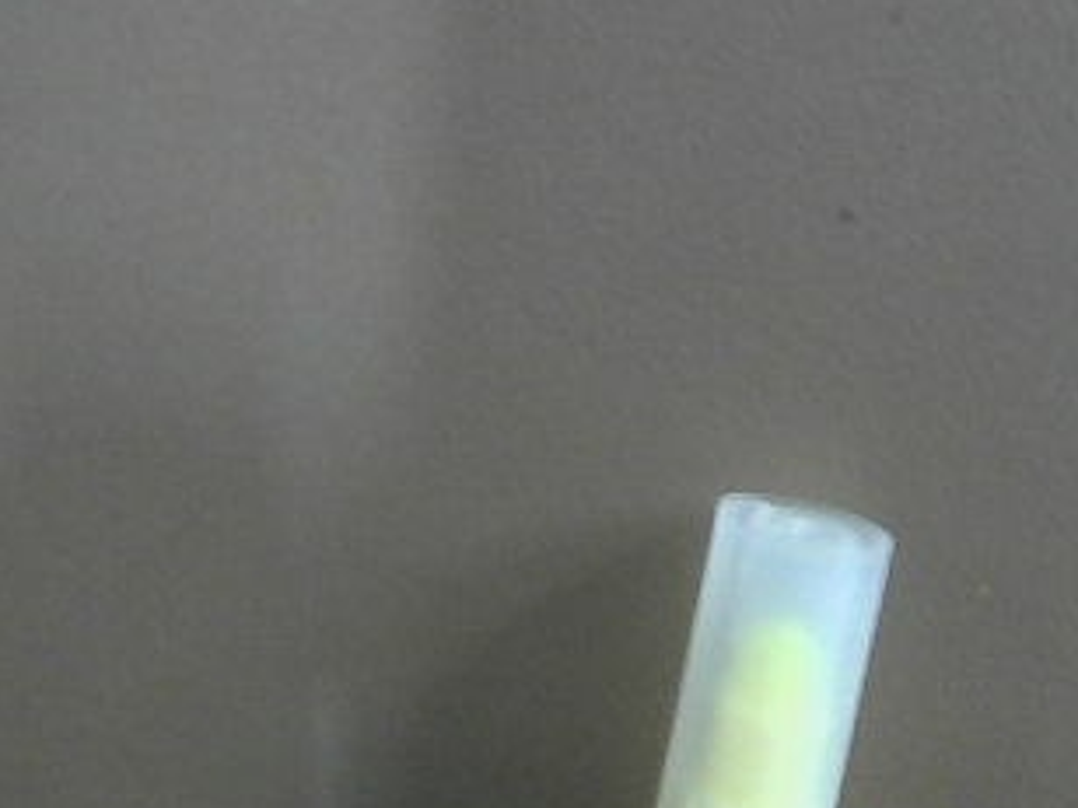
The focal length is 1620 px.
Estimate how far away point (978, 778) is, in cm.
15.3
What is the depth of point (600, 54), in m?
0.150
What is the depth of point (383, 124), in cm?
15.0
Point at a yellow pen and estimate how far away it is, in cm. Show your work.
Pixel: (792, 571)
Opposite edges: (670, 750), (838, 785)
Size in the image = √((838 - 670)² + (785 - 750)²) = 172 px
True size ≈ 1.5 cm
Depth = focal length × true size / size in the image = 1620 × 1.5 / 172 = 14.1 cm
